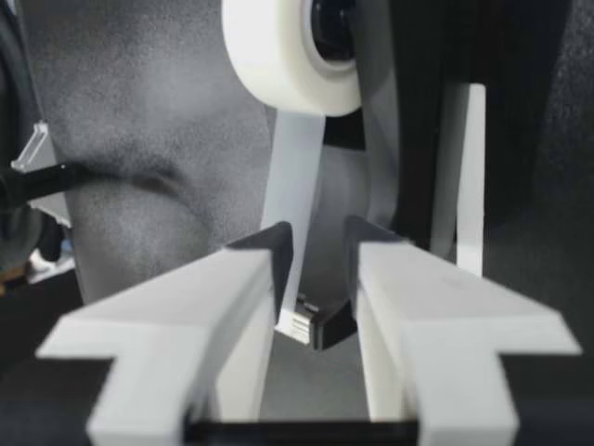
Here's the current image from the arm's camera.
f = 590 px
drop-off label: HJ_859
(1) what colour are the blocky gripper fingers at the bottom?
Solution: white with dark tips
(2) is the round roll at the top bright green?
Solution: no, the round roll at the top is creamy white.
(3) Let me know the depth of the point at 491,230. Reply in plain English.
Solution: It's 18.7 centimeters away.
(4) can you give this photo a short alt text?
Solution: a gripper's two pale jaws reach toward a strip hanging below a roller in a dark setup.
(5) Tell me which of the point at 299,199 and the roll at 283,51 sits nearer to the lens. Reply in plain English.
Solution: Pretty sure it's the roll.
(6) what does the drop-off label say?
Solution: HJ_859
